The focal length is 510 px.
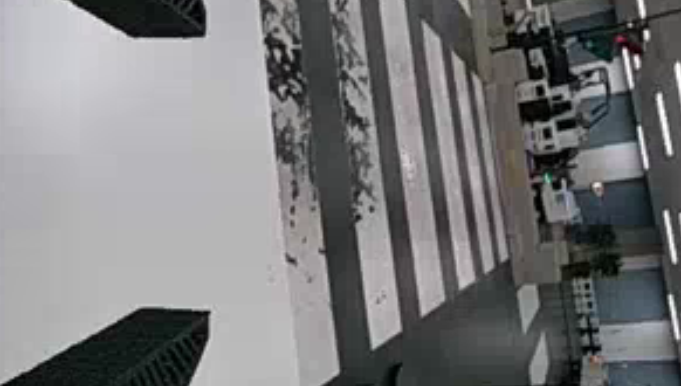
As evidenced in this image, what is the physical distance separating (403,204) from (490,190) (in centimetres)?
288.7

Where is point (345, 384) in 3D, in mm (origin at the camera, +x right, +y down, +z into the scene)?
(26, 809, 2186)

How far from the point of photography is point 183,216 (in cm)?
46.5

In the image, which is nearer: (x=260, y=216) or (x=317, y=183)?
(x=260, y=216)

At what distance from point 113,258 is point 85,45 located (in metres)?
0.16

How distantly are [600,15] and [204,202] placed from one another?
1569.6cm

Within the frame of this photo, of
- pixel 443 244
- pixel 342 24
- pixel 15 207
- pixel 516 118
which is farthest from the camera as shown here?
pixel 516 118

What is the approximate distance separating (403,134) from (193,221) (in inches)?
114.53

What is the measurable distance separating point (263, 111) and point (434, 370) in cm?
292.1

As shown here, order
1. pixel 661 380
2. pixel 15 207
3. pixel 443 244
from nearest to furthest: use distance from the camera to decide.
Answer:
pixel 15 207 → pixel 443 244 → pixel 661 380

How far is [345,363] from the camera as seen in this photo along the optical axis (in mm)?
2209

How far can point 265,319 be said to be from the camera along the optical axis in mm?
545

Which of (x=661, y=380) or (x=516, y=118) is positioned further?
(x=661, y=380)

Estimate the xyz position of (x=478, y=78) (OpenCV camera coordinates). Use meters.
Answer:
(1.725, -1.431, 6.142)

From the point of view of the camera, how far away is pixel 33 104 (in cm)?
36.3

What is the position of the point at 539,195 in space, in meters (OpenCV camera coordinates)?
(3.509, 0.046, 8.645)

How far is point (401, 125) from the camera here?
3.30 m

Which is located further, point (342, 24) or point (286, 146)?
point (342, 24)

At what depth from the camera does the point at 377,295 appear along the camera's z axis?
259.7 cm

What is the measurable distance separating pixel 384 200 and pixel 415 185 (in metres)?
0.57

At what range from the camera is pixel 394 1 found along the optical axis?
3544mm

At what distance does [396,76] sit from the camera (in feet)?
11.07

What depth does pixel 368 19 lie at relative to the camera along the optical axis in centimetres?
304.6
